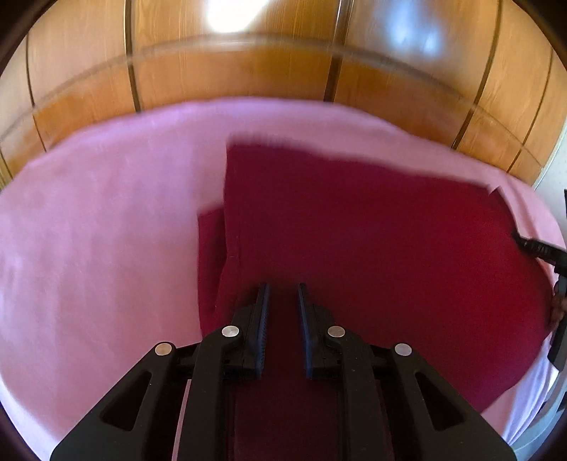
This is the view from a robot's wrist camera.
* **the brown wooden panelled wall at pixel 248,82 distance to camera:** 31 cm.
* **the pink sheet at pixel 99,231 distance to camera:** 15 cm.
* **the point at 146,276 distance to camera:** 13 cm.
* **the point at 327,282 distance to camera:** 13 cm.
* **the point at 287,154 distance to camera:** 19 cm.
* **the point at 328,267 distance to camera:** 14 cm.
